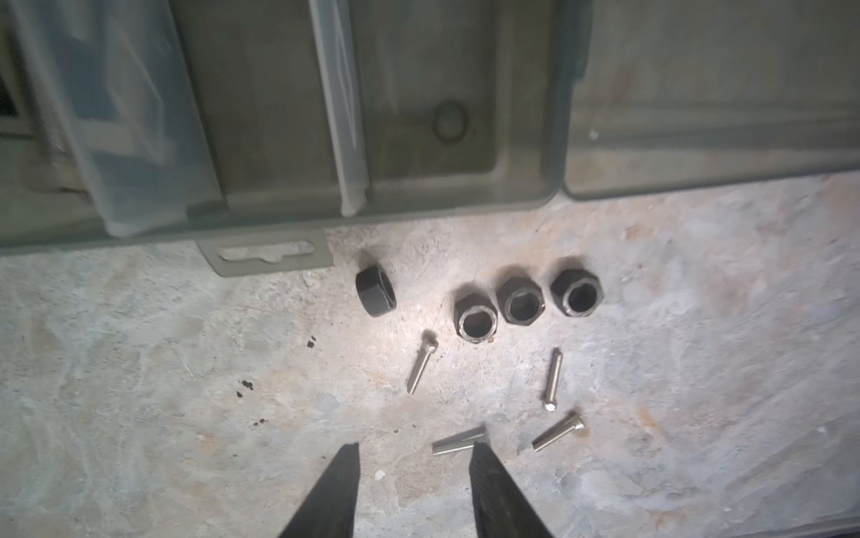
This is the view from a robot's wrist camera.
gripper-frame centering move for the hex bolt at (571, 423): 97 mm right, then 71 mm down
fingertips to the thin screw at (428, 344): 71 mm
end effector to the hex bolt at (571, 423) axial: 69 mm
